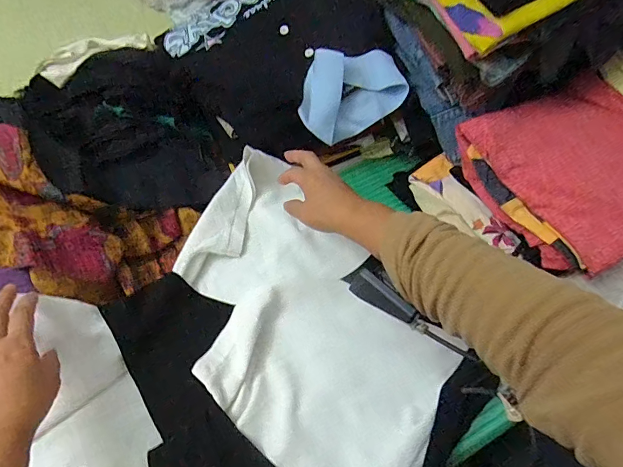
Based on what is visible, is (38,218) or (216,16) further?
(216,16)

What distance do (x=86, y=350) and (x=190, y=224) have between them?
20.1cm

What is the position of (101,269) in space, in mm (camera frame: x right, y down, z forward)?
(-256, 44, 469)

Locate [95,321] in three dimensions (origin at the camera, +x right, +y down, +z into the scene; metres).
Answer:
(-0.249, 0.102, 0.444)

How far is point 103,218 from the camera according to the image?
1.579 ft

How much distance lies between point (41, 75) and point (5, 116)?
0.862 feet

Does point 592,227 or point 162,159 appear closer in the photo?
point 592,227

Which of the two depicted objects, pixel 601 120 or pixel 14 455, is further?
pixel 601 120

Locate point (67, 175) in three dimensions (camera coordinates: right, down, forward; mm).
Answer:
(-311, -74, 486)

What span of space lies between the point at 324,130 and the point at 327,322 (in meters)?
0.257

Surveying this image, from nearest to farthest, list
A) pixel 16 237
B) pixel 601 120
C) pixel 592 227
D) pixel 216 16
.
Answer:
pixel 16 237, pixel 592 227, pixel 601 120, pixel 216 16

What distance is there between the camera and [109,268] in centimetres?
47.8

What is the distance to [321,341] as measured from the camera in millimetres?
487

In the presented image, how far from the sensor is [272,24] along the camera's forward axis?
23.35 inches

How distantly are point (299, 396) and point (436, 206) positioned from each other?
32.0cm

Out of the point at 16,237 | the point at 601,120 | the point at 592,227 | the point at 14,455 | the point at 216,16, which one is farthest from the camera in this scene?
the point at 216,16

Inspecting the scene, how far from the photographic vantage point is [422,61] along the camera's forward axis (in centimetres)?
54.3

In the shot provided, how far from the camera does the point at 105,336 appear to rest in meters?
0.443

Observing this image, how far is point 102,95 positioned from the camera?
0.616m

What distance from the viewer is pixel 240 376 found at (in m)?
0.447

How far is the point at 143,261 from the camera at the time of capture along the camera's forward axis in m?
0.517

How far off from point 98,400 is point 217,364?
135 mm

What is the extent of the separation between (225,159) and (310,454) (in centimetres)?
42.3
